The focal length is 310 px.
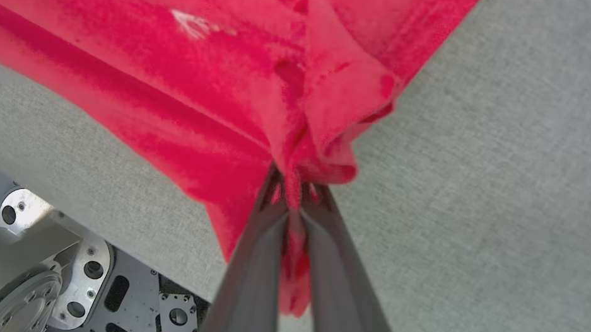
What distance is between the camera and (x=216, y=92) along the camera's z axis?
5.37 inches

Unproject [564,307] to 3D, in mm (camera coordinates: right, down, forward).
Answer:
(134, 70, 155)

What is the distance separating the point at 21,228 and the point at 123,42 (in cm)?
39.0

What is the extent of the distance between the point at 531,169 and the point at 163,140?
6.68 inches

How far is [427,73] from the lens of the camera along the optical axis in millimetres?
131

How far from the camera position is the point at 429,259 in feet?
0.509

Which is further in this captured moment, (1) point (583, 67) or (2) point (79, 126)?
(2) point (79, 126)

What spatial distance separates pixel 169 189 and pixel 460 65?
15.1cm

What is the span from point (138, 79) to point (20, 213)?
0.384m

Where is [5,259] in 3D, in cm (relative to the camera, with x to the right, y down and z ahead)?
(-30.3, 9.9, 31.3)

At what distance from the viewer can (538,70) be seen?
128 mm

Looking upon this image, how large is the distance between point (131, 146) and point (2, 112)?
8.7 cm

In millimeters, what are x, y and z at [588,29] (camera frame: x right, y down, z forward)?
(122, -56, 122)

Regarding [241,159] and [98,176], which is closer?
[241,159]

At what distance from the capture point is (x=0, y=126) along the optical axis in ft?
0.547

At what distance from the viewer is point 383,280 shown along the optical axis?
0.161m

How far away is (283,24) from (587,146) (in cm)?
14.3

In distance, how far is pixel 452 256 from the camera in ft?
0.504

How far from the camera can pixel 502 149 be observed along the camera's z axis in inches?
5.41

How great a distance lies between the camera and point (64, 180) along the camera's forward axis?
172 mm

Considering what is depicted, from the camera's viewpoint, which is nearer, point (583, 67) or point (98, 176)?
point (583, 67)
